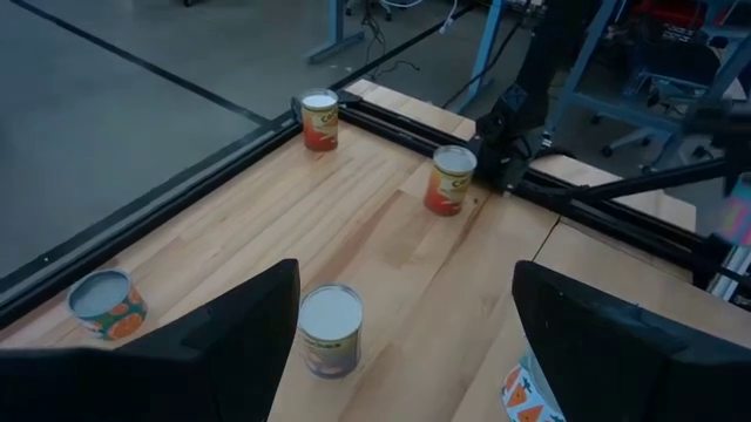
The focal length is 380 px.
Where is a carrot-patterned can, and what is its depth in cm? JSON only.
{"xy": [106, 303], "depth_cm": 42.7}
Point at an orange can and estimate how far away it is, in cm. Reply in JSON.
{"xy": [454, 160], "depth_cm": 60.0}
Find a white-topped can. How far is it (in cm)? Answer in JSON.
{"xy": [330, 322], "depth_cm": 38.8}
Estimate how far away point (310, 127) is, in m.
0.72
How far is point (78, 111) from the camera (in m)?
2.42
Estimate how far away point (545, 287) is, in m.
0.09
